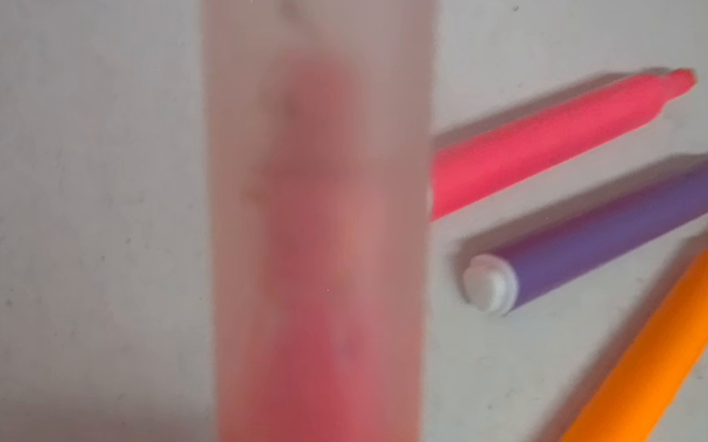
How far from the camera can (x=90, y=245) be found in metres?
0.123

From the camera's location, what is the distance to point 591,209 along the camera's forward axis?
16.9 cm

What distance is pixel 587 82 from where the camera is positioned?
195mm

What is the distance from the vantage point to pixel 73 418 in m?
0.112

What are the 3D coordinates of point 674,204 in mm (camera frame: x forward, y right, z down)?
(177, 91, -4)

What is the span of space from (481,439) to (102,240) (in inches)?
3.95

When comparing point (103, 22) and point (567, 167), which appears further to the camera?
point (567, 167)

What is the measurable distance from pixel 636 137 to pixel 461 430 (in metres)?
0.109

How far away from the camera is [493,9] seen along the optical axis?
7.45 inches

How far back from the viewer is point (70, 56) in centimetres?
13.4

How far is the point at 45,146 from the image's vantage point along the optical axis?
0.412ft

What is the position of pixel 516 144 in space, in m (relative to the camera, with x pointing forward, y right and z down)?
(0.160, 0.042, -0.018)

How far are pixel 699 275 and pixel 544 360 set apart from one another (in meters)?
0.055

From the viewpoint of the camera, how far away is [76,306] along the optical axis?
4.65 inches

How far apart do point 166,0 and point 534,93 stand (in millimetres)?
109

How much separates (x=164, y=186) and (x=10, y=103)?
37 mm

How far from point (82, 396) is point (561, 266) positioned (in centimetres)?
11.7

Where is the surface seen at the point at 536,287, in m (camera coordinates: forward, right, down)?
(0.149, 0.045, 0.016)

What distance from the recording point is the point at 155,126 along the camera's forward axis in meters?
0.137
